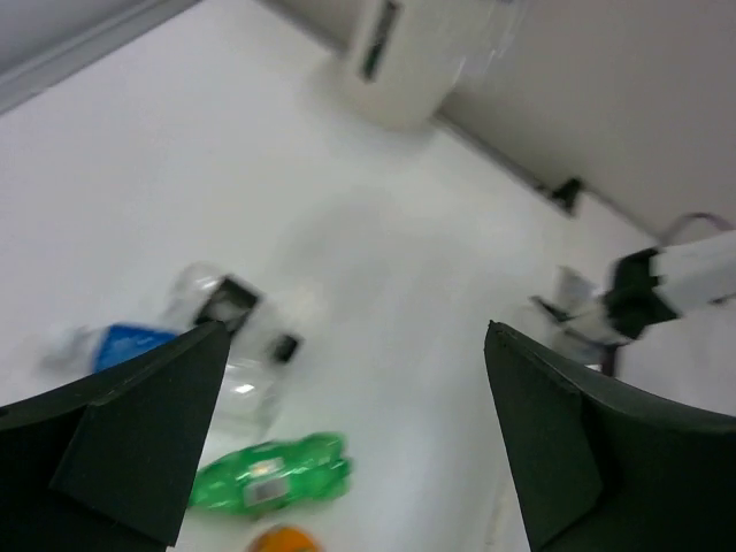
[request] Would a 0.57 inches advance of the TCP along its approach vector fall short of the green bottle? (Y/N)
[reply] Y
[request] Does the green bottle lie left or right of the jaws?
[reply] left
